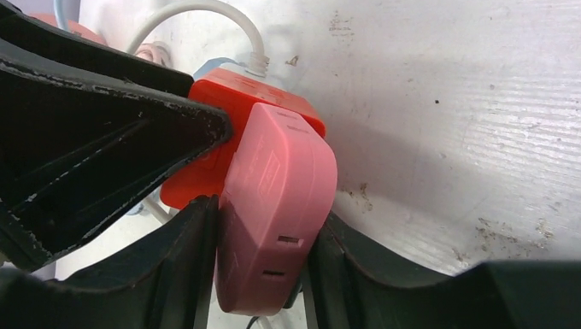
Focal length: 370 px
Looking through the camera, the spot at pixel 526,158 is about 6.0 inches away.
Behind the spot at pixel 284,279, at a greater camera distance, sits the spot at pixel 418,84, by 2.8 inches.
In camera coordinates, the spot at pixel 97,304 has a depth of 1.7 inches.
The camera is separated from the spot at pixel 108,167 by 4.9 inches.
The distance from the camera to the spot at pixel 125,221 comes out to 15.8 inches.
The distance separating the spot at pixel 97,304 and the spot at pixel 108,167 is roughly 3.6 inches.
